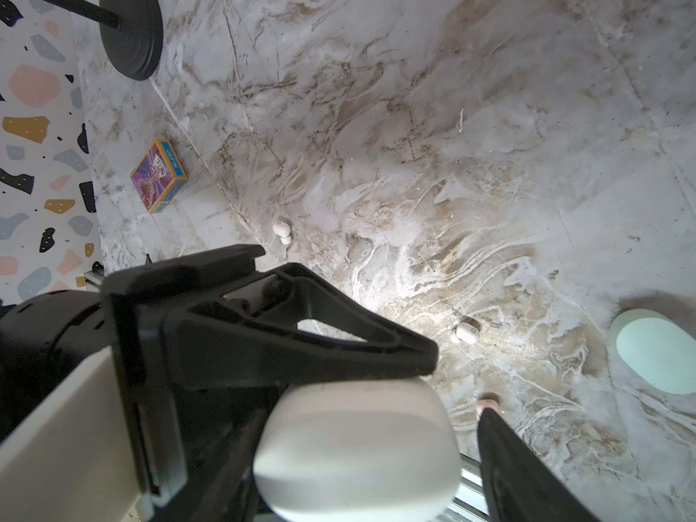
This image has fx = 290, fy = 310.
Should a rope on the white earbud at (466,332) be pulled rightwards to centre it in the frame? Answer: no
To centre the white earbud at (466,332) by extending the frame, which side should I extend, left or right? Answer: right
